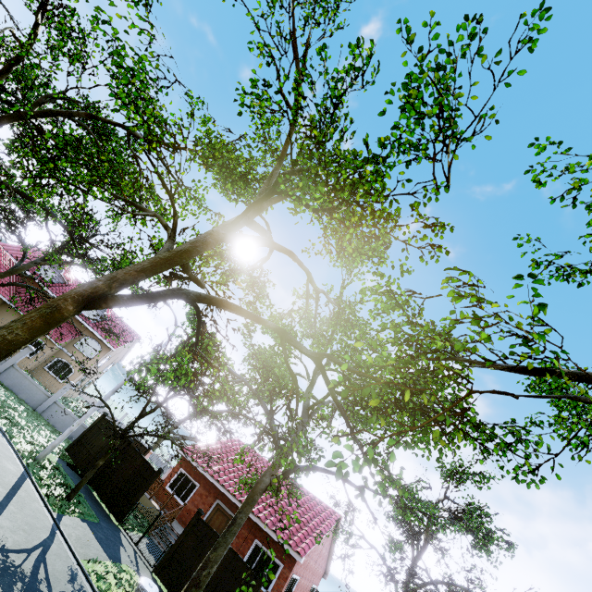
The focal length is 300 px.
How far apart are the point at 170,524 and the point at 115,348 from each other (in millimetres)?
20458

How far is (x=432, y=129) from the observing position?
6.53 metres

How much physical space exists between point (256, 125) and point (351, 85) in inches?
226

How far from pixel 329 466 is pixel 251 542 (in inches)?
729

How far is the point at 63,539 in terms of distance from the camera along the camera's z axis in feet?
32.1

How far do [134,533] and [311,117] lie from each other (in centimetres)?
1913

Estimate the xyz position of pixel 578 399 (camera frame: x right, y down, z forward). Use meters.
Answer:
(4.02, 1.47, 4.21)

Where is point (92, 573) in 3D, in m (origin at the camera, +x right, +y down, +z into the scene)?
(-6.29, 8.58, 9.16)

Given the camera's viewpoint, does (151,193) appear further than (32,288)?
No

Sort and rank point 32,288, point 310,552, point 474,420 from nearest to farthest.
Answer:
point 474,420 → point 310,552 → point 32,288

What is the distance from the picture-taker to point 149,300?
6223 millimetres

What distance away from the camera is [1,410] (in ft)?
49.8

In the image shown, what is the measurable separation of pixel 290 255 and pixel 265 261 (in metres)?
4.33

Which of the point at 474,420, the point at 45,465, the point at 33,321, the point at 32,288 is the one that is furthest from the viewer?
the point at 32,288

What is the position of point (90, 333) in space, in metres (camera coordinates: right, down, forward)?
(-21.70, 3.95, 31.20)

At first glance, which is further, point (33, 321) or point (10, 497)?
point (10, 497)

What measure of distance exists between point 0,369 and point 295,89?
25.2 metres

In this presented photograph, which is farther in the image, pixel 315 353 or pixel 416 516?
pixel 416 516

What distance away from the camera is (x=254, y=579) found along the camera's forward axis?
37.2 ft

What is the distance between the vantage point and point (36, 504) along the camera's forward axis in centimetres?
1036

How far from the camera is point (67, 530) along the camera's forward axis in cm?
1037

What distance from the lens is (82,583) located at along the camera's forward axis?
8656 mm

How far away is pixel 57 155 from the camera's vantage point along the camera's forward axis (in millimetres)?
10664
